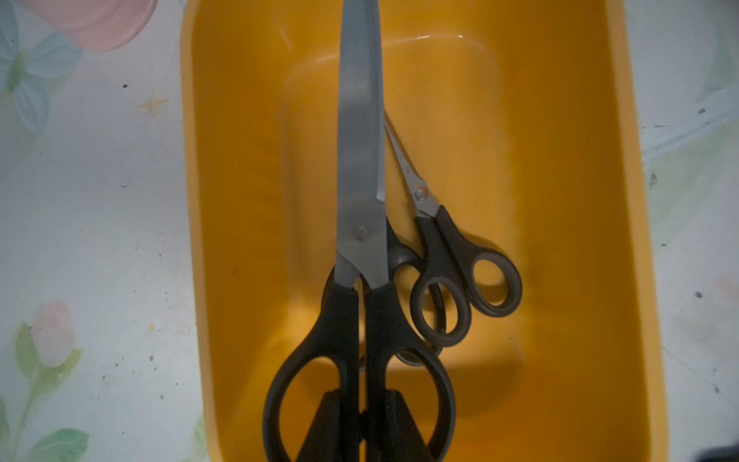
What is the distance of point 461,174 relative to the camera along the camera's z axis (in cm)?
15.2

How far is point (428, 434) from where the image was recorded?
15.2 centimetres

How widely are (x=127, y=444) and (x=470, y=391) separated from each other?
0.776 feet

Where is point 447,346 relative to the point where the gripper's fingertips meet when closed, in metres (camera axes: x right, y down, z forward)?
(0.046, 0.002, 0.045)

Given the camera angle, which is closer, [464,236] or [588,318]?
[588,318]

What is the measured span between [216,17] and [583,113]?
0.15 m

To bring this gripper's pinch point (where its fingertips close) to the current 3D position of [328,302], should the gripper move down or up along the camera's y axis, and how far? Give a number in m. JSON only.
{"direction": "up", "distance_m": 0.032}

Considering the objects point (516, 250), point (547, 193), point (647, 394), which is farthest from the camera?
point (516, 250)

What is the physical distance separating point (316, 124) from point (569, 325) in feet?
0.54

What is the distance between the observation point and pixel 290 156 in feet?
0.54

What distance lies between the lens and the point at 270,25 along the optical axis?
0.13 meters

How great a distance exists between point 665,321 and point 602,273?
0.10 meters

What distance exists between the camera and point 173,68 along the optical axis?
0.589 feet

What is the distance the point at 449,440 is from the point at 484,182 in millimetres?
121

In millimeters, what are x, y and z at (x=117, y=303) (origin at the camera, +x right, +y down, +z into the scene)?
(-174, 40, 183)

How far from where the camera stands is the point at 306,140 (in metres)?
0.16

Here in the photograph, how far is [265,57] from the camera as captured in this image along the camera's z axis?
0.463ft

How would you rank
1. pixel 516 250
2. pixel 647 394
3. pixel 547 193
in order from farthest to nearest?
1. pixel 516 250
2. pixel 547 193
3. pixel 647 394

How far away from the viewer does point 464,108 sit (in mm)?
152

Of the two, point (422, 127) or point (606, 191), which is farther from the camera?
point (422, 127)

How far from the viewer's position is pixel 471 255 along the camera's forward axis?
0.461 ft

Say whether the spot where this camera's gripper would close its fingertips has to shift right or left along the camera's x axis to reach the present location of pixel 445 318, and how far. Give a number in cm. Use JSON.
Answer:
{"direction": "right", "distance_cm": 4.7}

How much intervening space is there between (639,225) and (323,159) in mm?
146

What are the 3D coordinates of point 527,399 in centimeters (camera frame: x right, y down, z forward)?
(8.9, 8.0, 14.0)

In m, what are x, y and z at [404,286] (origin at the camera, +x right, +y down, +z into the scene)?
(0.025, 0.025, 0.155)

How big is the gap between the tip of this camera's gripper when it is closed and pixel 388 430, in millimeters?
25
